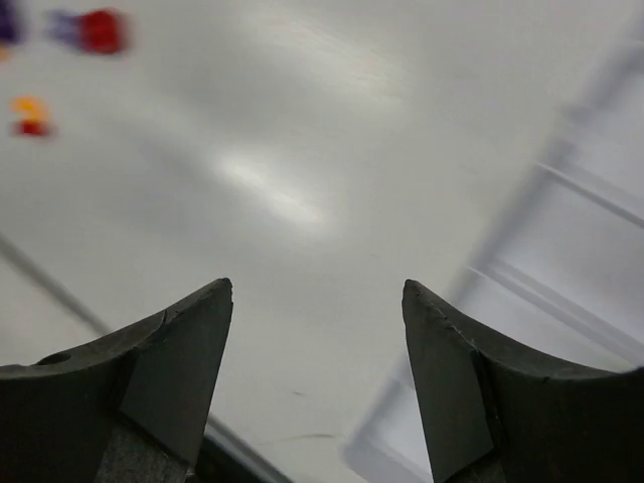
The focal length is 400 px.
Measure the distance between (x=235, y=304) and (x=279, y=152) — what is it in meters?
0.148

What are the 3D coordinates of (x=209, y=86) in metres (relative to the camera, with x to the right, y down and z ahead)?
(-0.104, -0.132, 0.339)

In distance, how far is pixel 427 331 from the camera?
0.111m

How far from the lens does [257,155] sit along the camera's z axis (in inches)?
13.28

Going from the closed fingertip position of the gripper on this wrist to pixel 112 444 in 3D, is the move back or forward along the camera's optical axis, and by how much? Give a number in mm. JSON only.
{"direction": "back", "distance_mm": 79}

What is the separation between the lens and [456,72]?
27.7 cm

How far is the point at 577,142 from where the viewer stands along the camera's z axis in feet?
0.853

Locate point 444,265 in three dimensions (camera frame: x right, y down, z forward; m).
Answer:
(0.087, 0.020, 0.303)

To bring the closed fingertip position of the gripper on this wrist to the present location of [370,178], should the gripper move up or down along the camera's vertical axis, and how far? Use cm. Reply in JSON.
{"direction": "up", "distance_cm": 6.6}

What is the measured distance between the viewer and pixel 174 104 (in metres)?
0.353

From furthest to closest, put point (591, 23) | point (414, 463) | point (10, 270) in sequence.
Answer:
point (10, 270) → point (414, 463) → point (591, 23)

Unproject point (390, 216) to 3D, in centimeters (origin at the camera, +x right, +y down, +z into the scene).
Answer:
(4.8, -1.8, 31.1)

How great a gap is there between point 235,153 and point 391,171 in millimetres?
137

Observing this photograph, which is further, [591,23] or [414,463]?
[414,463]

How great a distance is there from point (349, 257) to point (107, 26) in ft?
1.010

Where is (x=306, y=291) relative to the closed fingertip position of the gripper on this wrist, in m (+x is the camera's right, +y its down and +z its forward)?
(-0.015, 0.027, 0.197)

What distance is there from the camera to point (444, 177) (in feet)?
0.961

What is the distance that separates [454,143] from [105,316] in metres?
0.398

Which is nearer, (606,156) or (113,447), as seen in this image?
(113,447)

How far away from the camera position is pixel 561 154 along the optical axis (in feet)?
0.865

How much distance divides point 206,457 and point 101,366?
0.410 m

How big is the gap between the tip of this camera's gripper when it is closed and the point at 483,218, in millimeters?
184

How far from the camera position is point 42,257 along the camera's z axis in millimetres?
444

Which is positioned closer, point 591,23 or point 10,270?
point 591,23

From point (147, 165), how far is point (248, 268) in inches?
5.49

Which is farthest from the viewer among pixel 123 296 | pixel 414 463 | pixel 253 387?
pixel 123 296

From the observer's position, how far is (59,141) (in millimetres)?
404
